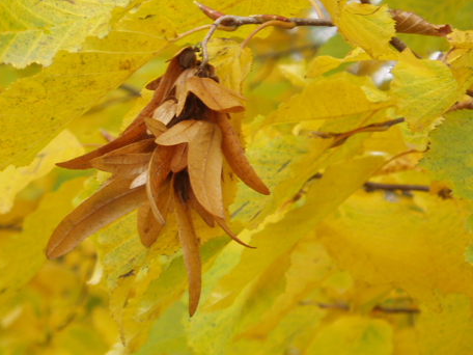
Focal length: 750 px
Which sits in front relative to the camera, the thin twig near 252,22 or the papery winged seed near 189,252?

the papery winged seed

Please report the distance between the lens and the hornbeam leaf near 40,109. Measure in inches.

about 6.5 inches

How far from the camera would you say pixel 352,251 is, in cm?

about 23.2 centimetres

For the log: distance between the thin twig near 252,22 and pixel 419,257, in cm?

about 9.5 centimetres

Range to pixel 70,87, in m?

about 0.166 metres

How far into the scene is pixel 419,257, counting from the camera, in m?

about 0.225 metres

